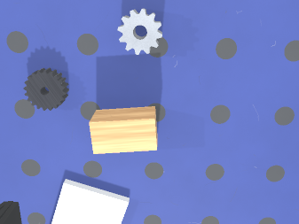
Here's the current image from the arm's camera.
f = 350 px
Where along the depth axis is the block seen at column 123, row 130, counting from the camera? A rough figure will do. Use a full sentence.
From where the picture was taken, the block seen at column 123, row 130 is about 10 in away.
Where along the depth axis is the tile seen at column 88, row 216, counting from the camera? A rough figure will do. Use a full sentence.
From where the picture was taken, the tile seen at column 88, row 216 is about 12 in away.
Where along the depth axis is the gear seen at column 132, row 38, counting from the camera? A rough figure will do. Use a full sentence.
From where the picture was taken, the gear seen at column 132, row 38 is about 10 in away.
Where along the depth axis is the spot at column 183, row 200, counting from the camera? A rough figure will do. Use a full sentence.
From where the picture was taken, the spot at column 183, row 200 is about 12 in away.
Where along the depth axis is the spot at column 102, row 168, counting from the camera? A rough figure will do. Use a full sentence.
From where the picture was taken, the spot at column 102, row 168 is about 12 in away.
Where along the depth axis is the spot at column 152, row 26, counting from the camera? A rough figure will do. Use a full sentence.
From where the picture was taken, the spot at column 152, row 26 is about 9 in away.
